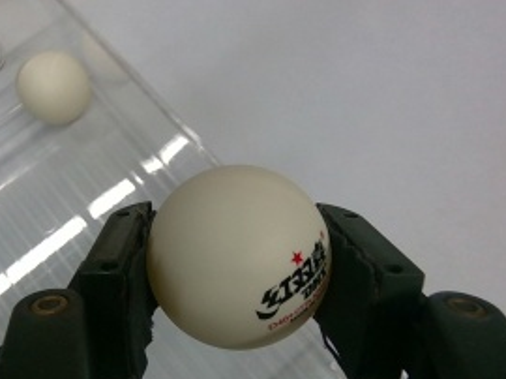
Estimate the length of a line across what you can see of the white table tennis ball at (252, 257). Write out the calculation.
Real size ≈ 4.0 cm
Endpoints: (147, 257), (330, 257)
Size in the image = 330 − 147 = 183 px
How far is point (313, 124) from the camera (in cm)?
25.2
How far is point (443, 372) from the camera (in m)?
0.060
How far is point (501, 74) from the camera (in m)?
0.257
